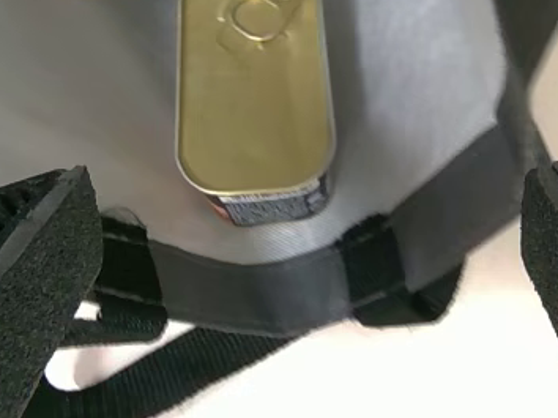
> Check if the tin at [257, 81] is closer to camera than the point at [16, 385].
No.
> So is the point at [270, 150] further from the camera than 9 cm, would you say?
Yes.
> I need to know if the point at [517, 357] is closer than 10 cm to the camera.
No.
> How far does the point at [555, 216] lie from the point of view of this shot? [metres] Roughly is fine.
0.09 m.
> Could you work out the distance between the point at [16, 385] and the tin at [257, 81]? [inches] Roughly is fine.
6 in.
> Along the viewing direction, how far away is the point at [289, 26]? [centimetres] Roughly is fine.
24 cm.
